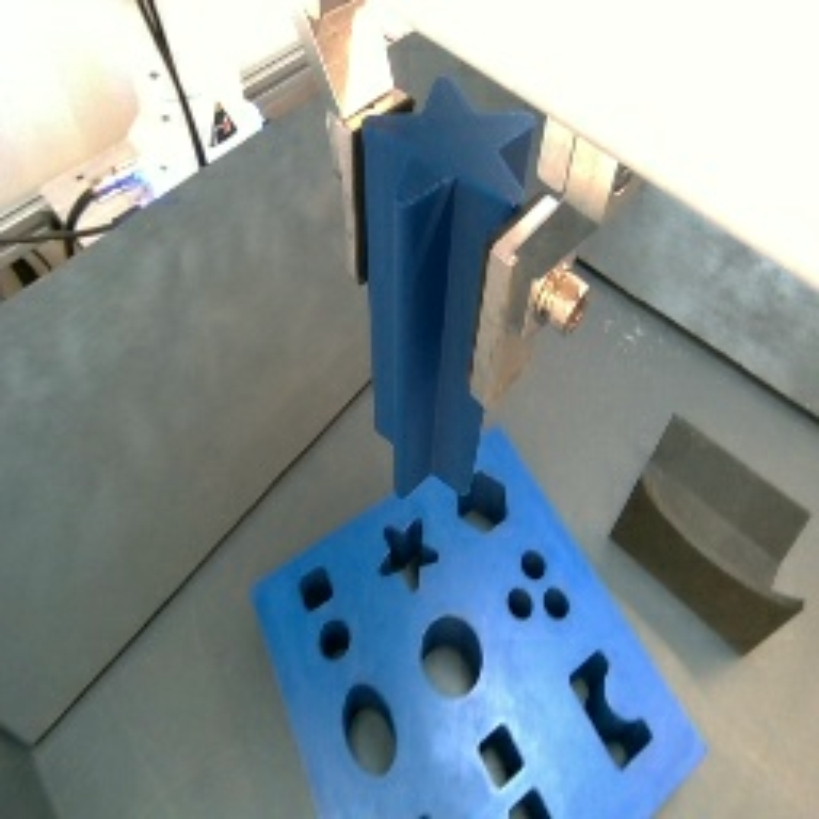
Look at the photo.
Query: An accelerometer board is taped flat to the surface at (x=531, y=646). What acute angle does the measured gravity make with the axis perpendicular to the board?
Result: Around 1 deg
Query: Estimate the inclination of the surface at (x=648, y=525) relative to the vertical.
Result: Around 1 deg
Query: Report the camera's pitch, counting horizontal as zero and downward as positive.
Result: Around 52 deg
